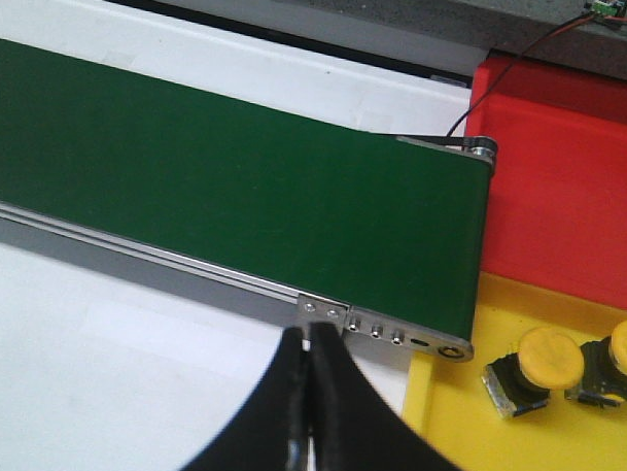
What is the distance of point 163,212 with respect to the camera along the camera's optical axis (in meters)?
0.350

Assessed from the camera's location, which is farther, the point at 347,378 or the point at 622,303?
the point at 622,303

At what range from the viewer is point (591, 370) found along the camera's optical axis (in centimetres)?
34.4

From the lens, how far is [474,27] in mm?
475

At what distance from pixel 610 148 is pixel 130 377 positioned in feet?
1.566

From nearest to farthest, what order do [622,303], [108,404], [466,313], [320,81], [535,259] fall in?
[466,313]
[108,404]
[622,303]
[535,259]
[320,81]

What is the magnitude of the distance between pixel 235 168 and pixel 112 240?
0.100 m

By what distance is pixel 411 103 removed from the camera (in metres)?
0.521

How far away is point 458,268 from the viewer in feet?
1.120

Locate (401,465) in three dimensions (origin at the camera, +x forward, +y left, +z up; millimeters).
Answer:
(64, -11, -28)

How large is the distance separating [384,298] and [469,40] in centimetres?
29.7

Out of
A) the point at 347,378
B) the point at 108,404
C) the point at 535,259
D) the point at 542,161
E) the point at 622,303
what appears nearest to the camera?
the point at 347,378

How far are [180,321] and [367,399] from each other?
0.324 m

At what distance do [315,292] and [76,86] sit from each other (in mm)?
262

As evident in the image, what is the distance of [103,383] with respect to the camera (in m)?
0.355

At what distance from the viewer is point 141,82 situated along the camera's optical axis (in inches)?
16.30

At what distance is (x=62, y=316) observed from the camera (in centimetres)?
37.9

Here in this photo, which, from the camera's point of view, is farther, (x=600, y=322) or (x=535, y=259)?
(x=535, y=259)

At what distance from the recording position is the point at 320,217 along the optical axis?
356 millimetres

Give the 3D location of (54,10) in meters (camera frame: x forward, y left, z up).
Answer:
(0.564, 0.291, 0.252)

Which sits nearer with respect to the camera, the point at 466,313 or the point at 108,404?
the point at 466,313

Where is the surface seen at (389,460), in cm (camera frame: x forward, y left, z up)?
(6.5, -1.0, -2.8)

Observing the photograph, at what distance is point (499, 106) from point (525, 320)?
0.235m
